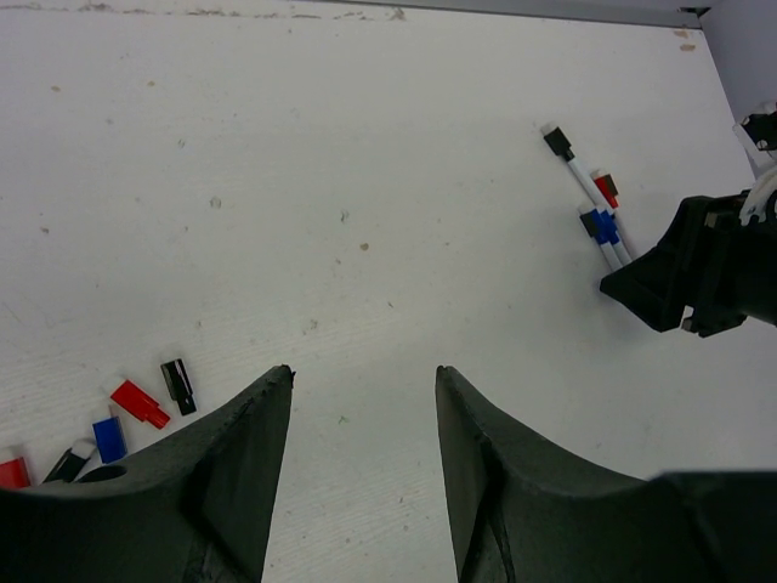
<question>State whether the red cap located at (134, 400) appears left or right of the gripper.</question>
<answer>left</answer>
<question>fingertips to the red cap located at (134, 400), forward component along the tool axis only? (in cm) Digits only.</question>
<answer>5.5</answer>
